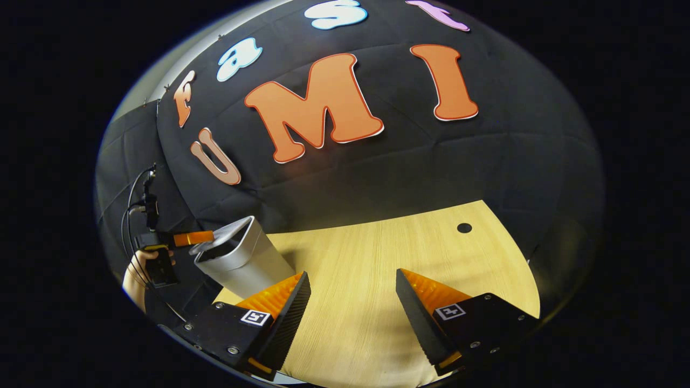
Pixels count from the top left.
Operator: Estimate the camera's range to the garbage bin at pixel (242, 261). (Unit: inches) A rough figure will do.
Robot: Around 16 inches
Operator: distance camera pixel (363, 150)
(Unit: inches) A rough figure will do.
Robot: Around 24 inches
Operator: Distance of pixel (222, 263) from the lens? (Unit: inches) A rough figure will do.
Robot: Around 15 inches
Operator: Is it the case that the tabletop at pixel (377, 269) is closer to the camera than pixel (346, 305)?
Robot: No
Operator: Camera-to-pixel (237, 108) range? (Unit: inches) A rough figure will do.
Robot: Around 20 inches
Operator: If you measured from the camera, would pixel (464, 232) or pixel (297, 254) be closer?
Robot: Pixel (464, 232)
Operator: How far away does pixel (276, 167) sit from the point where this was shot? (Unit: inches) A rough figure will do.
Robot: Around 27 inches
